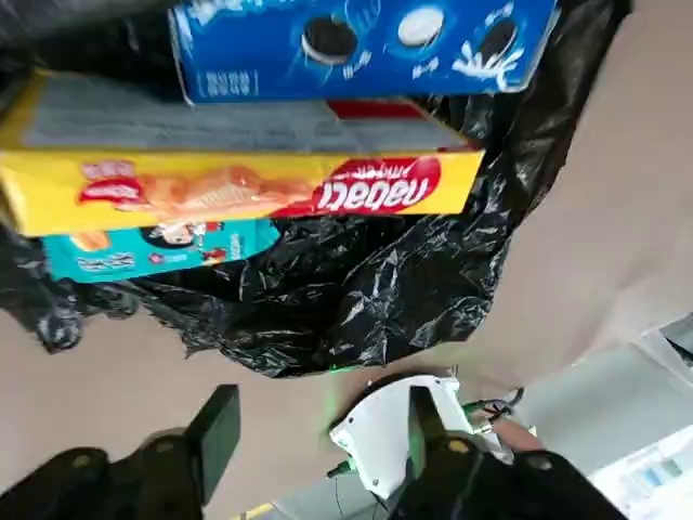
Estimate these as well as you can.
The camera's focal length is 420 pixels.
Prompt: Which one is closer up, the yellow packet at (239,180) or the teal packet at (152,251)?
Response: The yellow packet is the nearer one.

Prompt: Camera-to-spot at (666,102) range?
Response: 367mm.

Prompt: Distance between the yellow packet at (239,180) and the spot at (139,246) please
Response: It's about 106mm.

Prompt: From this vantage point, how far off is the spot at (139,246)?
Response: It's roughly 234mm from the lens.

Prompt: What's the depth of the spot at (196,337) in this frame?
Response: I'd say 295mm.

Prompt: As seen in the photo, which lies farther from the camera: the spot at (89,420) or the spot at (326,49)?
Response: It's the spot at (89,420).

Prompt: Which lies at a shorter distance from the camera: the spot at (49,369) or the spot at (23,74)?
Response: The spot at (23,74) is closest.

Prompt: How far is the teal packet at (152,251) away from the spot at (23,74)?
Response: They're about 99mm apart.

